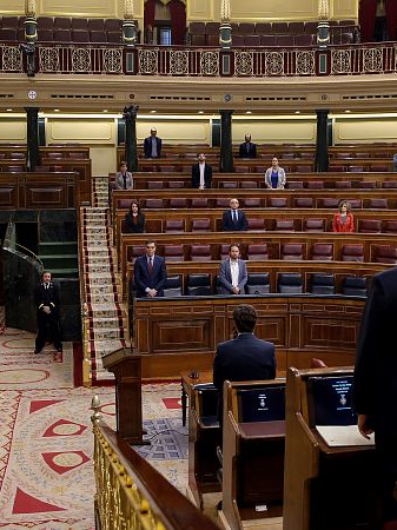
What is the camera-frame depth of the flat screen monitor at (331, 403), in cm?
255.3
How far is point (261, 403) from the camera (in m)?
3.674
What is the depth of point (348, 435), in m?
2.168
